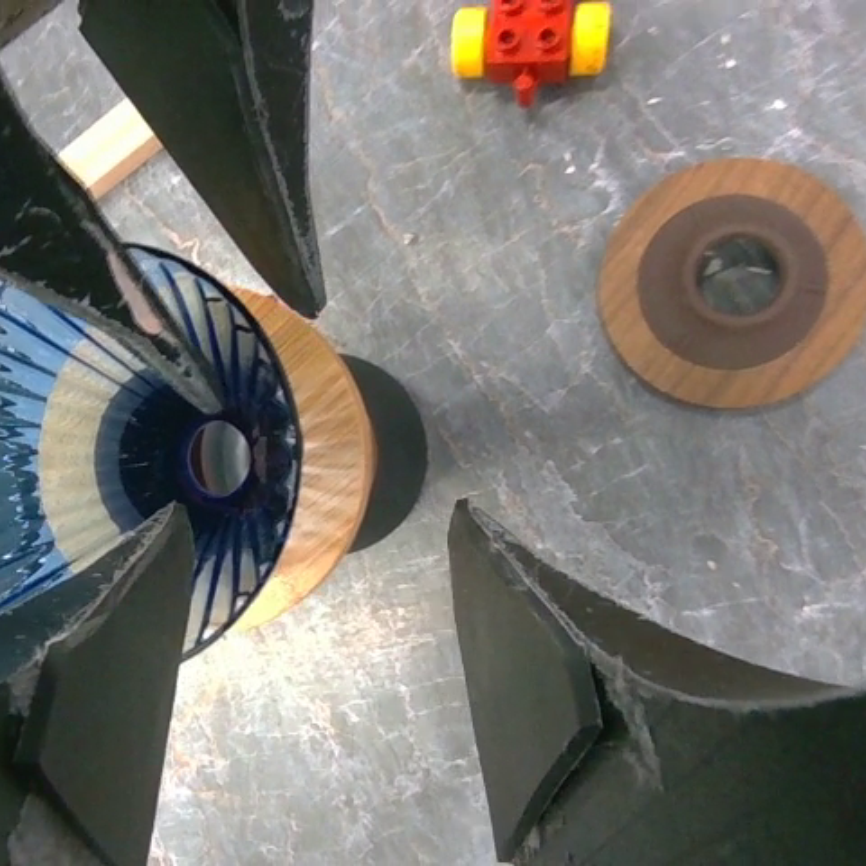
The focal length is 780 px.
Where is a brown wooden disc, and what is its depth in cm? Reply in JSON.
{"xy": [727, 361], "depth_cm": 30.5}
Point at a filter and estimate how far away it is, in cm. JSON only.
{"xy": [64, 442], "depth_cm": 21.8}
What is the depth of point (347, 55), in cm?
36.2
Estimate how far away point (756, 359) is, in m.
0.303
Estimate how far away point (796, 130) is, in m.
0.314
